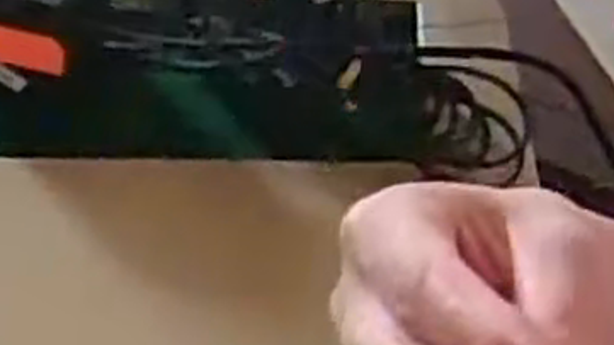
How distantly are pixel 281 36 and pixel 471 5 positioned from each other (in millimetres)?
127

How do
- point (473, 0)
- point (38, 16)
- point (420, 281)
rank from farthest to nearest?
point (473, 0), point (38, 16), point (420, 281)

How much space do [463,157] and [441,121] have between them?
0.020 m

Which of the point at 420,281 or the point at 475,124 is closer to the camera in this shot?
the point at 420,281

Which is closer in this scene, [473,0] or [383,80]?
[383,80]

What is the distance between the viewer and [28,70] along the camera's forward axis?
599 mm

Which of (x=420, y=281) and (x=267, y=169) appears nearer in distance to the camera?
(x=420, y=281)

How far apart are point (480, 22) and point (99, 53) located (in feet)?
0.661

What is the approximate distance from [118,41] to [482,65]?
0.564 feet

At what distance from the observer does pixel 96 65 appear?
0.595m

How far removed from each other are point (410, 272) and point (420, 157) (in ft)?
1.097

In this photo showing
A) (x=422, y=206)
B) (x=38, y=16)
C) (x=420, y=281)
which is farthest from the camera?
(x=38, y=16)

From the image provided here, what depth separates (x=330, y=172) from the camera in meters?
0.596

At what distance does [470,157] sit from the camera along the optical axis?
1.978 feet

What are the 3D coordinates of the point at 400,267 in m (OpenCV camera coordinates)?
(0.020, 0.021, 0.278)

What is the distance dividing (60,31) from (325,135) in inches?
5.22

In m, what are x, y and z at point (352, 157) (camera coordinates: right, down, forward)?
(0.022, -0.007, 0.604)

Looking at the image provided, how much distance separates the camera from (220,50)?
58.9 cm

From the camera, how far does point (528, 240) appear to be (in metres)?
0.300

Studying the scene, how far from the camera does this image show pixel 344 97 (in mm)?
591

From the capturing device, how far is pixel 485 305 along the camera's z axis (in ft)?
0.831

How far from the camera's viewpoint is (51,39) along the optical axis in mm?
586

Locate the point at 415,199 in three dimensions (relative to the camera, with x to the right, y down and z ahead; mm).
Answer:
(26, 6, 300)
